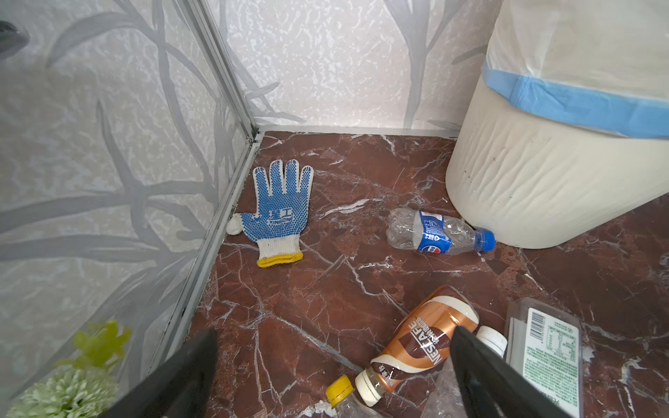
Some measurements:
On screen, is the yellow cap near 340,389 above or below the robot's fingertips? In the image, the yellow cap near 340,389 is below the robot's fingertips.
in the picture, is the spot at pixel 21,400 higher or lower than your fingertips In the picture, the spot at pixel 21,400 appears lower than the fingertips.
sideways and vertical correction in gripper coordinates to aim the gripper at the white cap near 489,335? The sideways and vertical offset from the gripper's axis to the white cap near 489,335 is 18.8 centimeters right and 16.5 centimeters down.
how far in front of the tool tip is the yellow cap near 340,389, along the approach The yellow cap near 340,389 lies ahead of the gripper tips, along the gripper axis, by 9.0 centimeters.
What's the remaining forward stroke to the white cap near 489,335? Along where the gripper points, the separation between its tips and the white cap near 489,335 is 12.3 centimeters.
